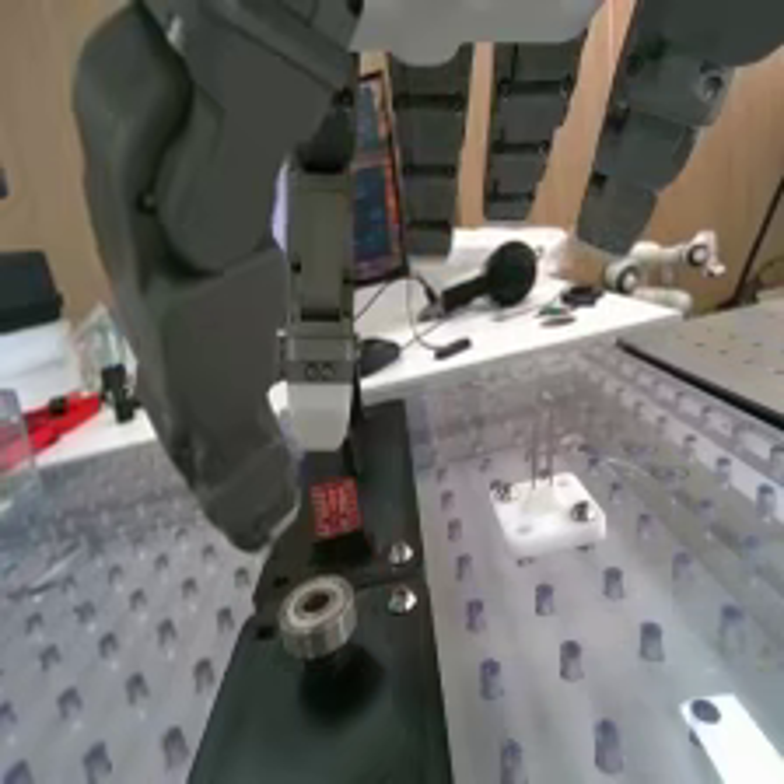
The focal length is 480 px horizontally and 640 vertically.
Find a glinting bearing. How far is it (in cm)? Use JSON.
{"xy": [316, 617], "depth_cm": 14.1}
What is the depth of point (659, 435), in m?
0.248
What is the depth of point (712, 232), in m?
2.597
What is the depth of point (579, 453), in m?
0.250
